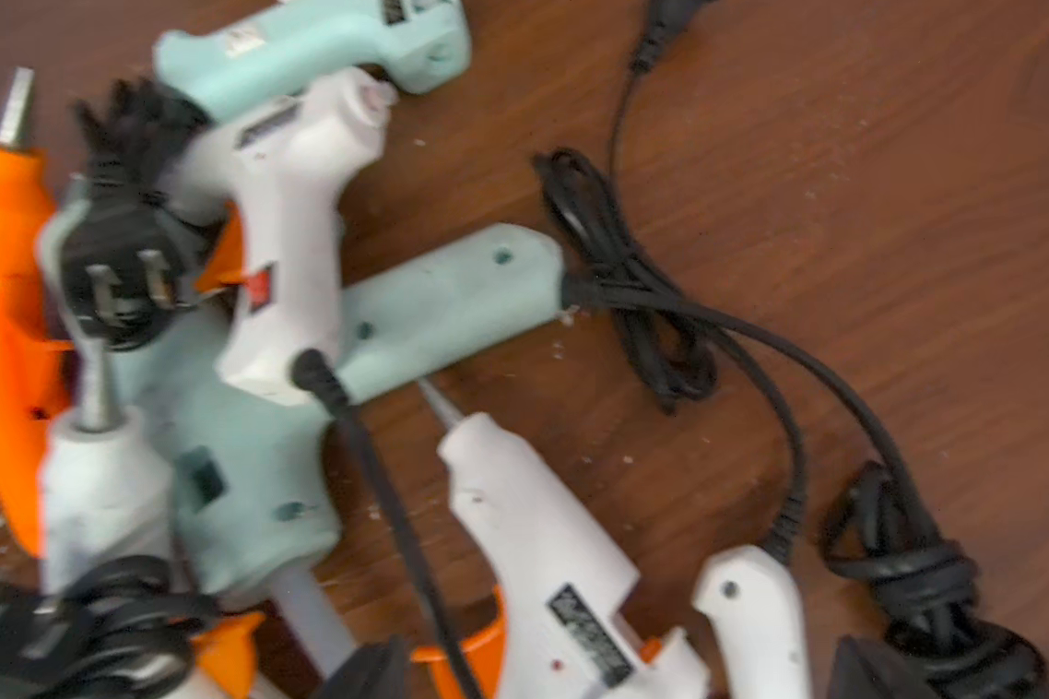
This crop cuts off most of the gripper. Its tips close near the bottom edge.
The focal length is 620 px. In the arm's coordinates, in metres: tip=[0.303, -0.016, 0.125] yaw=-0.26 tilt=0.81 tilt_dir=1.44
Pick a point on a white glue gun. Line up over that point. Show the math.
White glue gun: at (760, 691)
Spot straight below the gripper: (659, 620)
Error right in the picture ≈ 0.029 m
Error up in the picture ≈ -0.015 m
Picture right, in the arm's axes = (cos(yaw), sin(yaw)) = (cos(-0.26), sin(-0.26)) = (0.966, -0.257)
Picture up, in the arm's axes = (-sin(yaw), cos(yaw)) = (0.257, 0.966)
Move = error right * picture right + error up * picture up = 0.029 * (0.966, -0.257) + (-0.015) * (0.257, 0.966) = (0.024, -0.022) m
New position = tip + move = (0.303, -0.016) + (0.024, -0.022) = (0.327, -0.038) m
Distance to move = sqrt(0.024^2 + (-0.022)^2) = 0.033 m
Lined up to begin with (within 0.02 m)? 0.033 >= 0.02, so no
